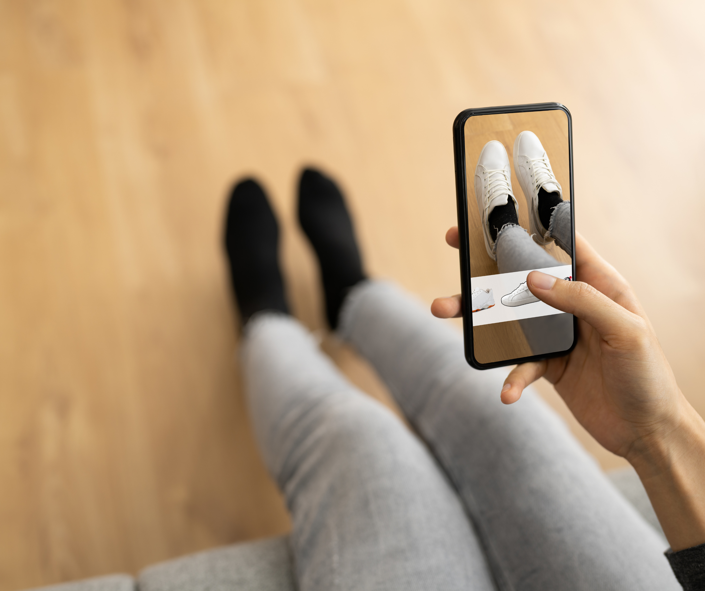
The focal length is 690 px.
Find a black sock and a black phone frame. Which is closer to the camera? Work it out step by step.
Black sock: pixel (330, 237), depth: about 94.8 cm
Black phone frame: pixel (465, 221), depth: about 40.1 cm
Compare the depths: 40.1 < 94.8
Answer: black phone frame
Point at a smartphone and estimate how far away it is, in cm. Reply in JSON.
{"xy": [514, 230], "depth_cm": 39.3}
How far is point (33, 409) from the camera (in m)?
0.822
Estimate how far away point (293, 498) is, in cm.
60.3
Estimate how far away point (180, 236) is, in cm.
96.2
